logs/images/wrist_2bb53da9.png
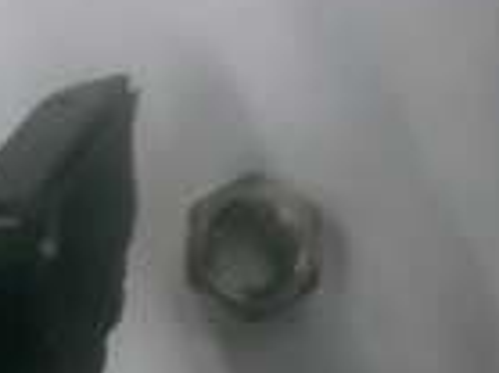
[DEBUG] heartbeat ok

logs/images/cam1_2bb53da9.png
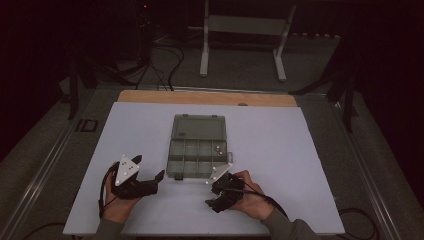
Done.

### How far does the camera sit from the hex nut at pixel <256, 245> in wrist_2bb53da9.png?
~132 mm

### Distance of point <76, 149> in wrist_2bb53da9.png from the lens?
~84 mm

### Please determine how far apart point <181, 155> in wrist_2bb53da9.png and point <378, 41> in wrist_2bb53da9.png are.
~40 mm

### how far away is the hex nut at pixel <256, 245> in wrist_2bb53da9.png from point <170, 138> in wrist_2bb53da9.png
~24 mm

